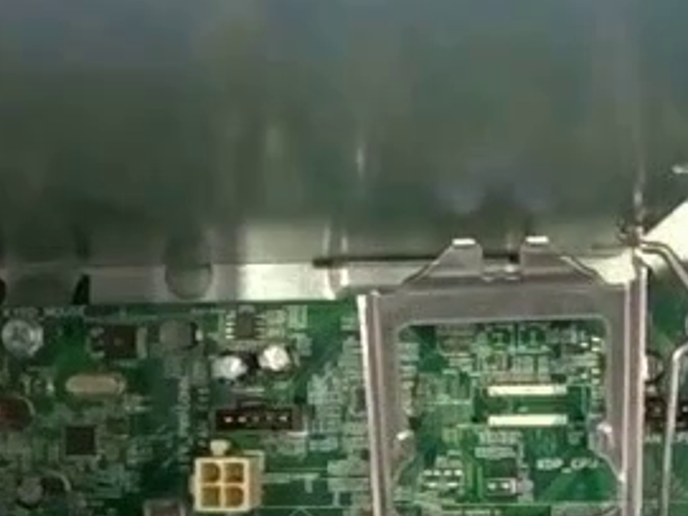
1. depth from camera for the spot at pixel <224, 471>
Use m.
0.182m.
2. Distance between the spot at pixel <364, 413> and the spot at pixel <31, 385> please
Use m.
0.065m.
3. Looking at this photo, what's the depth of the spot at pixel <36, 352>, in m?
0.201m.
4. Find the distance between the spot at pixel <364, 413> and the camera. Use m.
0.192m.
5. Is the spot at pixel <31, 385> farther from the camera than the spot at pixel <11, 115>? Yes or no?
Yes.
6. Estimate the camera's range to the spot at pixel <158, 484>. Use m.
0.194m.
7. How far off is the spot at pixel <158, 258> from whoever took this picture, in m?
0.196m.
